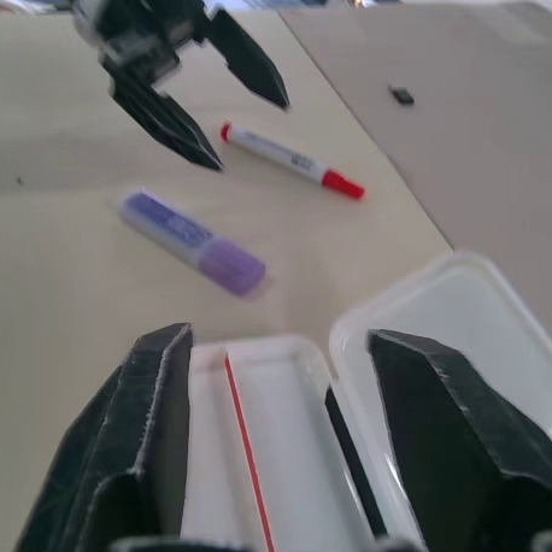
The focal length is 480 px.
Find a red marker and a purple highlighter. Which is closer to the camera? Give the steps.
Red marker: at (317, 171), depth ≈ 35.7 cm
Purple highlighter: at (207, 252), depth ≈ 28.5 cm
Depths: 28.5 < 35.7
Answer: purple highlighter
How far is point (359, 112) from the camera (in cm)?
44.3
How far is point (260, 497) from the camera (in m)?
0.205
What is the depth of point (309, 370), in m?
0.246
